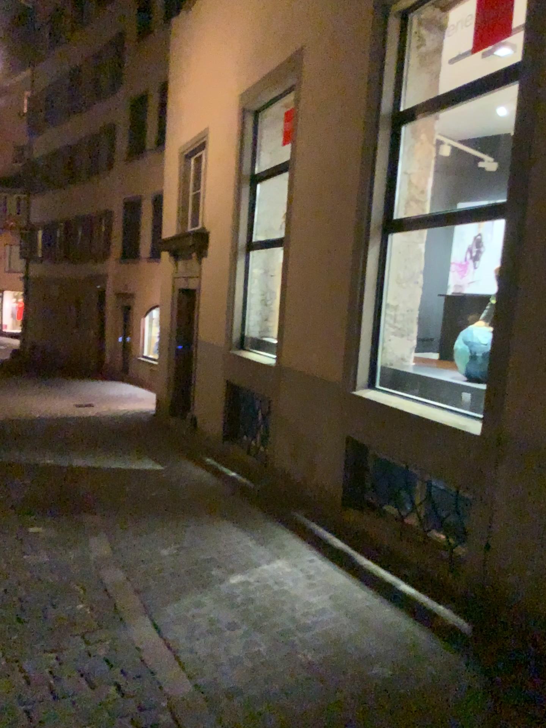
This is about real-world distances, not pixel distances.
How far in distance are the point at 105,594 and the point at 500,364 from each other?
2.73 m

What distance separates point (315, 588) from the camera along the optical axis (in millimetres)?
3848

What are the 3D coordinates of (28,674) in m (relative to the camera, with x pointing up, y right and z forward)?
(-1.47, -1.12, 2.78)

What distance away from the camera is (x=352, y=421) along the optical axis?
195 inches

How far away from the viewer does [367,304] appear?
4.97m

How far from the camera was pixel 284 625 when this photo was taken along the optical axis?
336 centimetres

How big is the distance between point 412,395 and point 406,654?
207 cm

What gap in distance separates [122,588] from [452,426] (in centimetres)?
232

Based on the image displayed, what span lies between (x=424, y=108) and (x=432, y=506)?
115 inches

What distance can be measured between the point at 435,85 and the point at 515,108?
4.25 ft

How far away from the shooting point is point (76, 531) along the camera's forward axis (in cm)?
465

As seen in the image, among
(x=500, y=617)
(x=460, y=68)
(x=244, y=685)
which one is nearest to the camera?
(x=244, y=685)

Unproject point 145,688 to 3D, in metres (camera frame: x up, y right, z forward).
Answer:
(-1.52, -0.58, 2.75)

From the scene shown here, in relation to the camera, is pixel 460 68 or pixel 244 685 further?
pixel 460 68

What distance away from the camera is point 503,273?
3436 millimetres

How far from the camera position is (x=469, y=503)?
3742 mm

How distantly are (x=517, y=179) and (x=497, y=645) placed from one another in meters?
2.52

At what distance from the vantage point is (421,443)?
4180 mm

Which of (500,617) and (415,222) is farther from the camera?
(415,222)

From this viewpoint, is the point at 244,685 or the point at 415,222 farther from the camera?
the point at 415,222

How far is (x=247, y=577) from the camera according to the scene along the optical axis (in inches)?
157

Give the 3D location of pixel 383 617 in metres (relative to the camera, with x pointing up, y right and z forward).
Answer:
(-1.51, 0.65, 3.48)

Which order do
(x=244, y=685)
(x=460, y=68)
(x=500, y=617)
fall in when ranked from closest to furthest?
(x=244, y=685) → (x=500, y=617) → (x=460, y=68)
